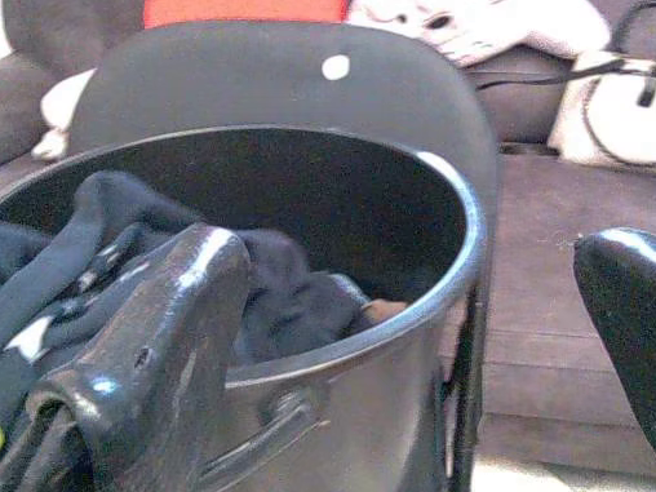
- Compare the surface at <610, 174> with the bucket seen at <355, 360>: which one is closer to the camera?
- The bucket seen at <355, 360> is closest.
- What's the 3D distance the surface at <575, 256> to the bucket seen at <355, 360>? Roughly is fine.
- Just about 13 cm.
- Could you check if the surface at <217, 310> is closer to the camera than 11 cm?
- yes
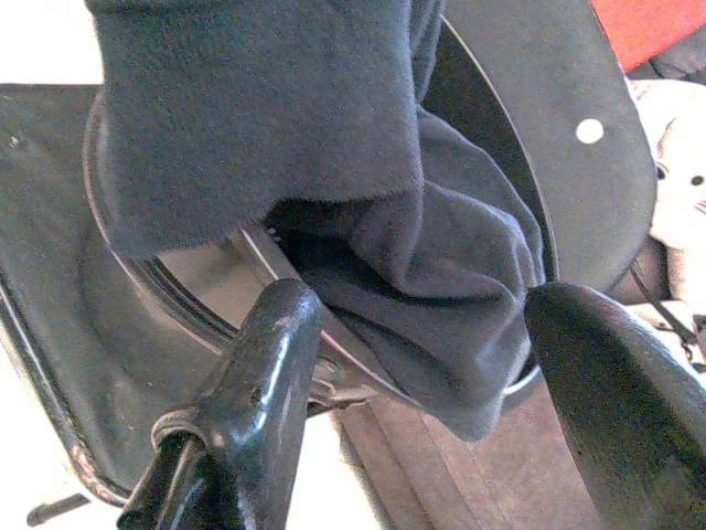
- Compare the dark fleece garment seen at <331, 167> with the surface at <470, 43>: which one is closer to the camera?
- The dark fleece garment seen at <331, 167> is closest.
- What's the 3D distance the surface at <330, 288> to the dark fleece garment seen at <331, 167>? Roughly is fine.
- Just about 5 cm.
- Could you check if the surface at <330, 288> is closer to the camera than 30 cm?
- yes
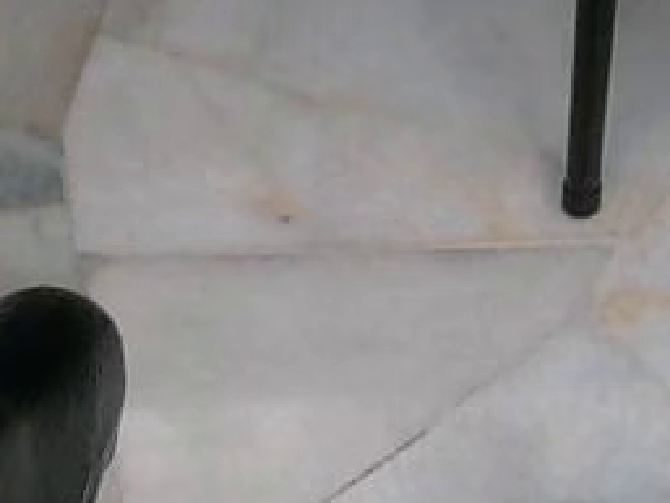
- What's the 3D distance the surface at <512, 43> to the surface at <353, 301>? Roughly is fine.
- Just about 19 cm.
- Could you check if the surface at <374, 363> is closer to the camera than 150 cm?
- yes
